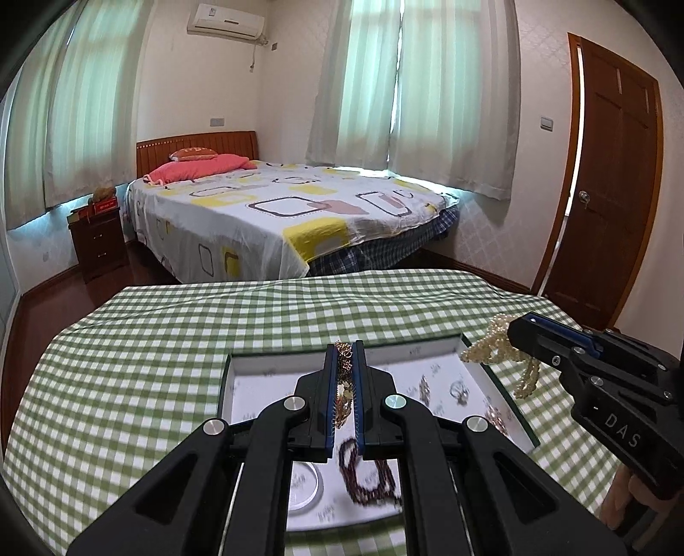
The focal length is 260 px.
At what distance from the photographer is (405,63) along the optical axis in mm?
1313

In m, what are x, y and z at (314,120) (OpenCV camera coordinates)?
(-0.259, -1.401, 1.894)

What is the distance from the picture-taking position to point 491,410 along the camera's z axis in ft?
0.899

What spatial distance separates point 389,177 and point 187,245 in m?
1.397

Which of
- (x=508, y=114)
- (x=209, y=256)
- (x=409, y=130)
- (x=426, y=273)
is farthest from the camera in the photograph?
(x=409, y=130)

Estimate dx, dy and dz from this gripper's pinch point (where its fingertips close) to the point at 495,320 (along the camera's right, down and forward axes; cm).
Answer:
(9.5, -1.3, 1.5)

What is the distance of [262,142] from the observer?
2.435m

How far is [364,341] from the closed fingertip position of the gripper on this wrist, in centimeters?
26.6

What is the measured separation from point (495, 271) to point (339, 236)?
142.1 cm

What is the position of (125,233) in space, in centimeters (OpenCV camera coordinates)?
(-189.0, -44.9, 162.9)

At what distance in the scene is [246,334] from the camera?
378mm

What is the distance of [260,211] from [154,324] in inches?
18.50

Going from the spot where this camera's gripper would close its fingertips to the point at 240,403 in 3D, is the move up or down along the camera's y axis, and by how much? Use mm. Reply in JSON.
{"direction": "down", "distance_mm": 103}

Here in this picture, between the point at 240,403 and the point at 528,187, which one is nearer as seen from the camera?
the point at 240,403

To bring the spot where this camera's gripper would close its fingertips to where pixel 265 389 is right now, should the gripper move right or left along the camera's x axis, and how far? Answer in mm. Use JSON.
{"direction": "left", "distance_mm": 97}

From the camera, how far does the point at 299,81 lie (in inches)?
74.63

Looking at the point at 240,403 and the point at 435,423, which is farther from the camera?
the point at 240,403

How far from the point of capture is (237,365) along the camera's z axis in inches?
11.81

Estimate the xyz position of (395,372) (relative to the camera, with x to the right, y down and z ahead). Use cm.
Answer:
(6.7, 11.6, 33.4)

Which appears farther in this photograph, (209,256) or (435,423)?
(209,256)

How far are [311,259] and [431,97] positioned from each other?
1518 millimetres

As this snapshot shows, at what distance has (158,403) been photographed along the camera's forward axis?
24.0 centimetres

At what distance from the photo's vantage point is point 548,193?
121.4cm

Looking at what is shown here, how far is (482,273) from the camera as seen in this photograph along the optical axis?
168.3 centimetres

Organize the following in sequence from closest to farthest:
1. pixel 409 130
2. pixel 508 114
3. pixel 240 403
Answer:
1. pixel 240 403
2. pixel 508 114
3. pixel 409 130

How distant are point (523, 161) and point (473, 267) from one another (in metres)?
0.836

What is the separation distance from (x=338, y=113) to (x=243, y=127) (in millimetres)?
1254
